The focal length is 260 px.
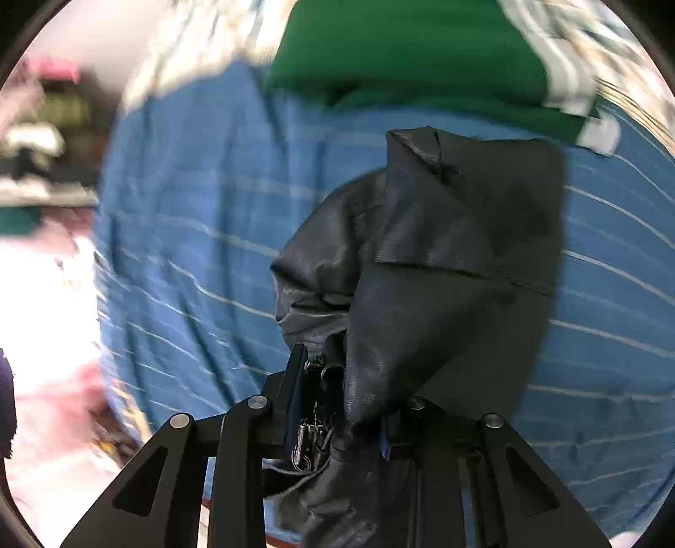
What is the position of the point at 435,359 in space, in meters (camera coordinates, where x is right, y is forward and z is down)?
(0.034, 0.082, 0.025)

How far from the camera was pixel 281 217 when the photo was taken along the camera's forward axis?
159 millimetres

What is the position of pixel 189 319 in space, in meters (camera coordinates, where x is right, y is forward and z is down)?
(-0.124, 0.195, 0.028)

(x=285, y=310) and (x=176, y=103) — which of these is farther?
(x=176, y=103)

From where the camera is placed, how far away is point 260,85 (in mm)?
156

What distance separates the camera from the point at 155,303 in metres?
0.214

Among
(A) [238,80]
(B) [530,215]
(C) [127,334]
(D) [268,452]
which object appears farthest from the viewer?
(C) [127,334]

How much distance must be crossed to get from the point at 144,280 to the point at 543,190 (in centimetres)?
34.4

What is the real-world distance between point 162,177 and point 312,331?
0.715 ft

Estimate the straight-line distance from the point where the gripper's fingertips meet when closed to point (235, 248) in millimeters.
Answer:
105

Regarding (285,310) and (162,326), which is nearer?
(285,310)

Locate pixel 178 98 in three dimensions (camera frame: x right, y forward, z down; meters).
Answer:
(-0.173, 0.190, -0.207)

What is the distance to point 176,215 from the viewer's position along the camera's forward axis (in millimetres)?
193

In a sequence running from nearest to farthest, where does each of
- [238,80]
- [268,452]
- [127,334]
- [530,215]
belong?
[268,452] → [530,215] → [238,80] → [127,334]

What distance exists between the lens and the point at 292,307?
0.442 ft

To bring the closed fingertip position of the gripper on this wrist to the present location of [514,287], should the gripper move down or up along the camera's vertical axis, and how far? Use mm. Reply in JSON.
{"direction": "up", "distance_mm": 36}

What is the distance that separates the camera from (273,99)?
153mm

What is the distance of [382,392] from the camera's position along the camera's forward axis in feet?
0.255

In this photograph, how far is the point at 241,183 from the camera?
167 millimetres

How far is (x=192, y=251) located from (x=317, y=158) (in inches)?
4.86

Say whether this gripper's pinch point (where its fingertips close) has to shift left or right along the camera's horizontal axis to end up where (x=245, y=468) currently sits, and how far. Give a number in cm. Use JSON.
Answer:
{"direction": "left", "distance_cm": 2.2}

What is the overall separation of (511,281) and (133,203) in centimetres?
36.3

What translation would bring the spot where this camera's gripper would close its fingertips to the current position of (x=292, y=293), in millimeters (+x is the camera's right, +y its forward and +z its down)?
(-24, 7, -33)

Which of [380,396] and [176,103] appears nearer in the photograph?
[380,396]

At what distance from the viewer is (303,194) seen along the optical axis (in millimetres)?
152

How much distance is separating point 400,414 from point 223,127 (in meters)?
0.225

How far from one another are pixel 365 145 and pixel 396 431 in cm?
14.5
